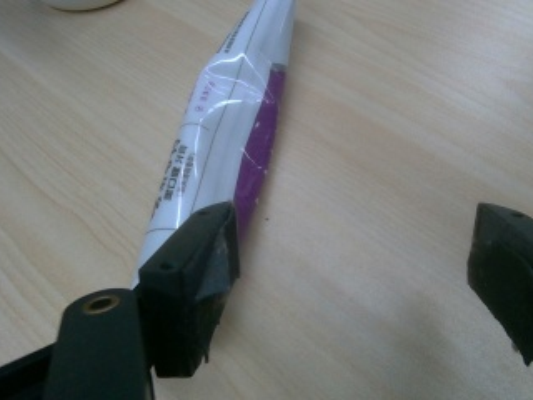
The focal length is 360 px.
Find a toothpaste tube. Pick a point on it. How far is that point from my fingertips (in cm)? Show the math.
Where the fingertips would meet: pixel (349, 220), depth ≈ 11.2 cm
Toothpaste tube: pixel (222, 149), depth ≈ 14.0 cm
Forward = object depth − fingertip depth = 14.0 − 11.2 = 2.8 cm
Right of the fingertips ≈ -4.7 cm
Down from the fingertips ≈ -2.6 cm
Total distance = √(forward² + right² + down²) = √(2.8² + (-4.7)² + (-2.6)²) = 6.1 cm
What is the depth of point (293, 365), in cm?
12.2
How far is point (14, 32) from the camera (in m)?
0.213
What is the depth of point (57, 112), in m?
0.181
